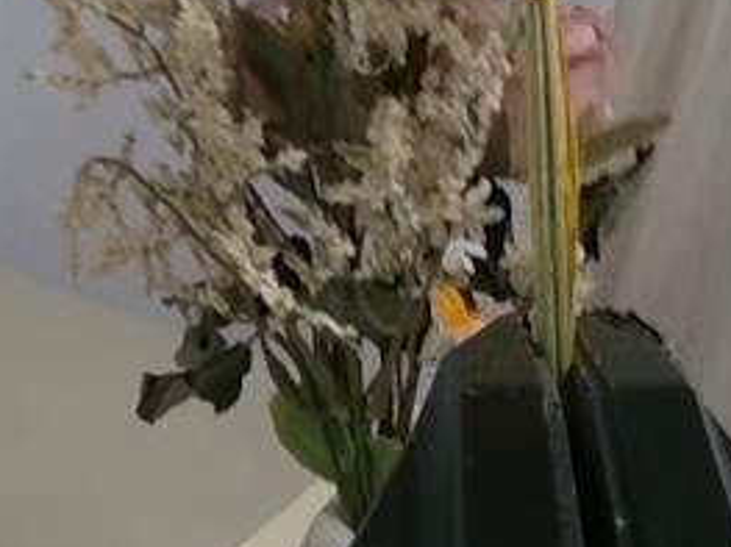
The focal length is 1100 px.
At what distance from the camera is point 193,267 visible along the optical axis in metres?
0.231

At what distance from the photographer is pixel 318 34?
0.192 m

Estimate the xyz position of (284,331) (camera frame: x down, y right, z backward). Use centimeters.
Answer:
(1.2, -1.6, -22.0)

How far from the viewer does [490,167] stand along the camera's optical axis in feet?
0.681

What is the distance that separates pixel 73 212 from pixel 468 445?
0.559 feet

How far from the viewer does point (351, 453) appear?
0.226m

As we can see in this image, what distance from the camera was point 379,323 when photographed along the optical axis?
0.213 meters

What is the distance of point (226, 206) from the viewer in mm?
207

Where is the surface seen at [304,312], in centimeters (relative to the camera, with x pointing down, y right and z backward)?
(0.8, -1.2, -21.5)

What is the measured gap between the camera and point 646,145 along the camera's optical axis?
211 millimetres

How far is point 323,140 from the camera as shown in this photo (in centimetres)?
19.8

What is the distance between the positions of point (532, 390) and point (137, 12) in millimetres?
151

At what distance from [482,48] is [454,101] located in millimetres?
11

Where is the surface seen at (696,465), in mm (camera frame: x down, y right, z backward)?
(12, 21, -69)

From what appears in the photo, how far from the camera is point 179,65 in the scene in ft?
0.658
